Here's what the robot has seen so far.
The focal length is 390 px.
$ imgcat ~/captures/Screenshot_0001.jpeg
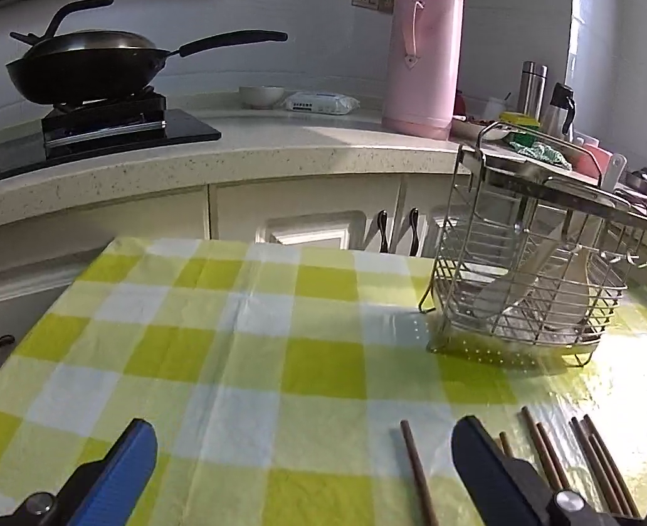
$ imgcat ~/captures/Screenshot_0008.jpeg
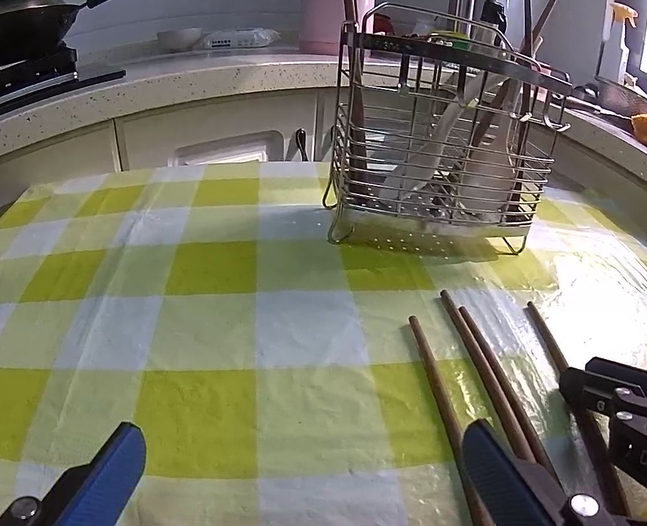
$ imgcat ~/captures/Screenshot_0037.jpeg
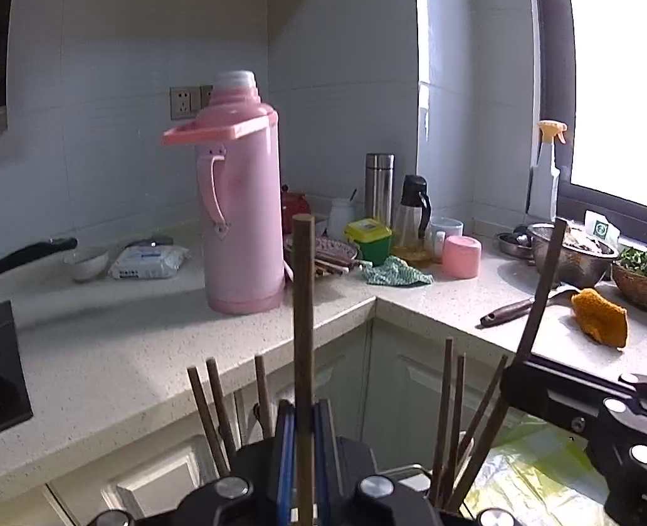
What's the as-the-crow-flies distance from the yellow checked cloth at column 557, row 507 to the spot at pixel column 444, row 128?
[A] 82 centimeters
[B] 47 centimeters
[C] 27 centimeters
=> A
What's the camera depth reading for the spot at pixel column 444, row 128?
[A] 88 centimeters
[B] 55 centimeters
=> A
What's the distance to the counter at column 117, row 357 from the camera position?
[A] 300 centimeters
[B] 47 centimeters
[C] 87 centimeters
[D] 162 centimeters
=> B
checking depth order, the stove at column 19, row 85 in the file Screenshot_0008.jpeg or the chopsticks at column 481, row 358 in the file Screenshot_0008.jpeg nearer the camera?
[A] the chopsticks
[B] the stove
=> A
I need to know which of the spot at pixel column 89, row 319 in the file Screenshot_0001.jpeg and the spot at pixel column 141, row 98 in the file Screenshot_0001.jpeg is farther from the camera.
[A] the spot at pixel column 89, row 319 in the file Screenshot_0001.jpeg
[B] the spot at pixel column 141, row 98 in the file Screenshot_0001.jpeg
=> B
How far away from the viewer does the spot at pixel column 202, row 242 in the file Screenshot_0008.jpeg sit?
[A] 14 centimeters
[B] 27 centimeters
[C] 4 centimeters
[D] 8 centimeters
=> B
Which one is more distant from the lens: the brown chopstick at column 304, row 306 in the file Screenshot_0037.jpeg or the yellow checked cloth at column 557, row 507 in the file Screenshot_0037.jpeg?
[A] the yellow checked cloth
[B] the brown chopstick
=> A
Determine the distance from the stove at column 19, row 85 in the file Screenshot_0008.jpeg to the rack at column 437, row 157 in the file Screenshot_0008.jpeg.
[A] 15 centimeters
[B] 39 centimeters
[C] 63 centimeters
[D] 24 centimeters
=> C
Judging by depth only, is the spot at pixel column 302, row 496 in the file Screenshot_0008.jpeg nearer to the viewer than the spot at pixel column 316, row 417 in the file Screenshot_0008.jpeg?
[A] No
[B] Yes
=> B
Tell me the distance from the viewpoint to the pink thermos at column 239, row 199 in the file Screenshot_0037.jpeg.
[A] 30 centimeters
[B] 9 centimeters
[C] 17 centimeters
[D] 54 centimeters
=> D
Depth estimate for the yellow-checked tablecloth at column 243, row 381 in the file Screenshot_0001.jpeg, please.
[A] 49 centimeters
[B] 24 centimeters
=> B
